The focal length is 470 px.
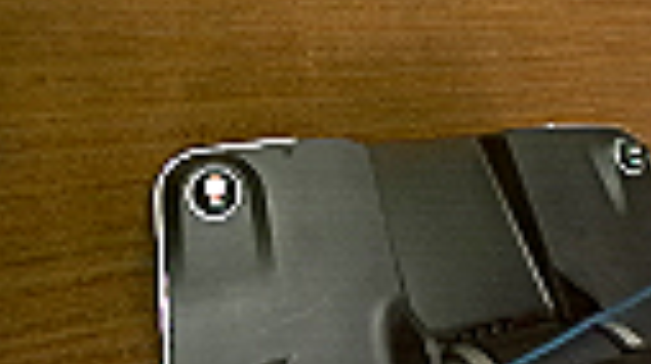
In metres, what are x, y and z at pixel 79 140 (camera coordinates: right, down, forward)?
(-0.385, -0.065, 0.761)

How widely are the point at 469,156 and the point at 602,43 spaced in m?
0.643

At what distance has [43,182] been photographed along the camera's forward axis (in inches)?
29.01

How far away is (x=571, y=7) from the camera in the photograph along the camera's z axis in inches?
39.50

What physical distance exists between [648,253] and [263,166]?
0.490 metres

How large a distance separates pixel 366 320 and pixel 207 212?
18.6cm

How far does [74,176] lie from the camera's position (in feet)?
2.455

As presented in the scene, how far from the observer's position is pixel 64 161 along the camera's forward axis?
75.2 centimetres

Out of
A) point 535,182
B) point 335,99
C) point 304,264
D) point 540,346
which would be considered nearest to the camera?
point 540,346

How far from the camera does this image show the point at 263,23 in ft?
2.836

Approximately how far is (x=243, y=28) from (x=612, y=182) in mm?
652

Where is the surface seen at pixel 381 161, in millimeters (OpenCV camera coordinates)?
(70, -25, 572)

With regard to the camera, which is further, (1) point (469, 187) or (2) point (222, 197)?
(1) point (469, 187)

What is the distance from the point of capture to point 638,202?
0.587 metres

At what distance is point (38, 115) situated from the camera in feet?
2.507

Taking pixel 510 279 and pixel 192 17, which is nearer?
pixel 510 279

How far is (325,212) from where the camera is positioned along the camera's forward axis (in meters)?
0.489

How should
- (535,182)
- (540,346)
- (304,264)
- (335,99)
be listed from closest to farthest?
(540,346)
(304,264)
(535,182)
(335,99)

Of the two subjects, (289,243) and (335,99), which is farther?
(335,99)

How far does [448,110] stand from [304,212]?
0.398 m

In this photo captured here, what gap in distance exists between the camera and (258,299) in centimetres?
44.6

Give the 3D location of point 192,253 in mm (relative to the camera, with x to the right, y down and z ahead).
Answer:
(-125, 68, 449)

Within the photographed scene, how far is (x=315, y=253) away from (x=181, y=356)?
0.150 metres
